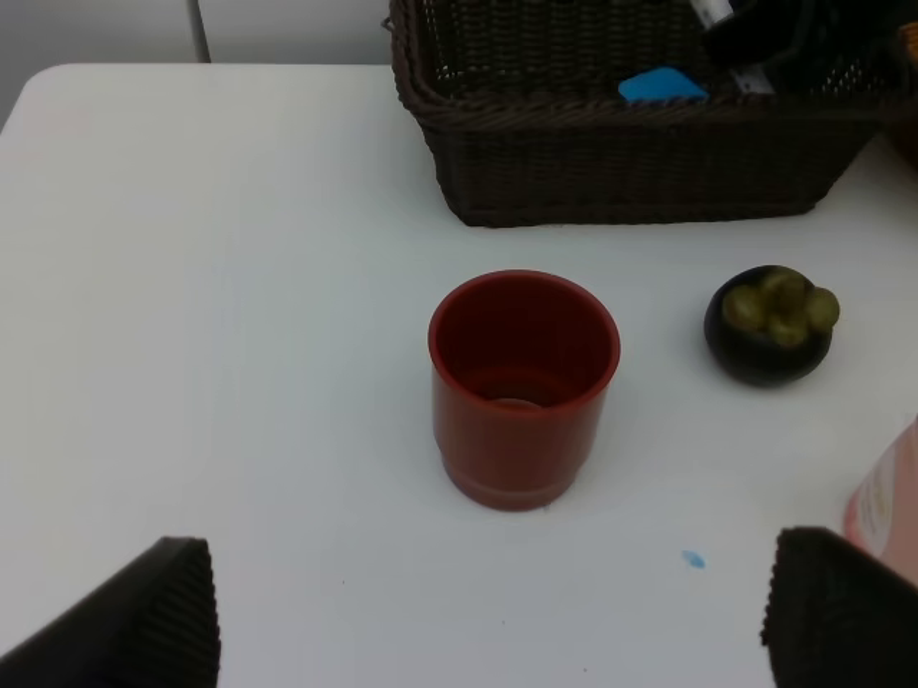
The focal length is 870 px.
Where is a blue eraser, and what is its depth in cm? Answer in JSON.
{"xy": [664, 82], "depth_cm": 58.2}
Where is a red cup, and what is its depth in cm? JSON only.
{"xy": [524, 344], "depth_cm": 42.0}
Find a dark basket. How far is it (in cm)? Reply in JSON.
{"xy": [508, 82], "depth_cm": 61.6}
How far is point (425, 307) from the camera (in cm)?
49.0
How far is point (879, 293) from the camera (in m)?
0.508
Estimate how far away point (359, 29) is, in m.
0.658
